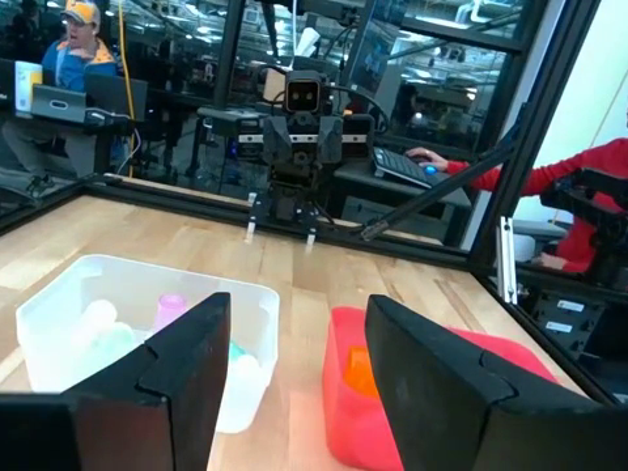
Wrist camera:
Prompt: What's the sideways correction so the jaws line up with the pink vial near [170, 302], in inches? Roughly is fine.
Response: Around 4 in left.

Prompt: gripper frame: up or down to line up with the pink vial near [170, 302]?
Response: It's down.

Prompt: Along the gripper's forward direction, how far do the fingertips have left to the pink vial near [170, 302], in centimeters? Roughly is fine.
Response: The pink vial near [170, 302] is 26 cm ahead.

